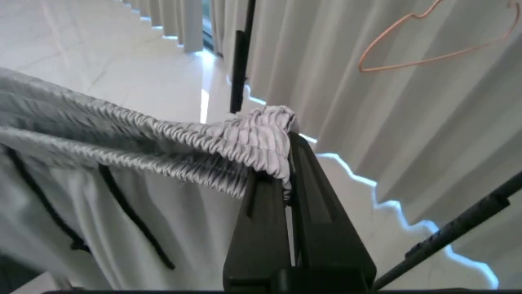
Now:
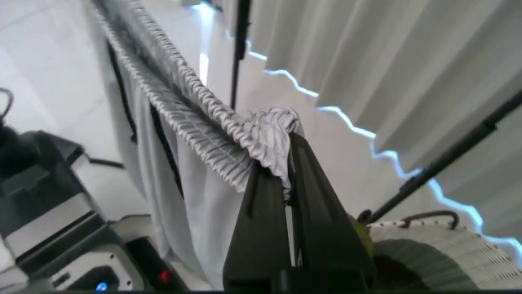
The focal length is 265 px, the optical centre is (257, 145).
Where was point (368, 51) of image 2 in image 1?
[366, 100]
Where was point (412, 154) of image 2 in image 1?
[417, 205]
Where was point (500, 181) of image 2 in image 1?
[513, 239]
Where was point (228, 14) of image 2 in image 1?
[229, 60]
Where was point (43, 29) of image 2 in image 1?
[48, 74]
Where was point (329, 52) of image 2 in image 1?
[328, 100]
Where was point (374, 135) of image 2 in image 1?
[376, 184]
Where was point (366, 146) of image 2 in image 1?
[367, 195]
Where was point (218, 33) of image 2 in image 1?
[219, 78]
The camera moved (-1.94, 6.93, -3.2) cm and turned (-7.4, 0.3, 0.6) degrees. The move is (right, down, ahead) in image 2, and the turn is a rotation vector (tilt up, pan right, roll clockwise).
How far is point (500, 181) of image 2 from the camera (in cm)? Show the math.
Same point in image 1: (513, 239)
Lens distortion: too large to triangulate
Depth ≈ 108.1 cm
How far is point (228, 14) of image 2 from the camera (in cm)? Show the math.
Same point in image 1: (229, 60)
Lens distortion: small
With the camera's turn undone = (229, 60) rotated by (7.4, -0.3, -0.6) degrees = (225, 21)
Parallax in y = 21 − 14 = 7 px, too small to triangulate
Depth ≈ 179.4 cm
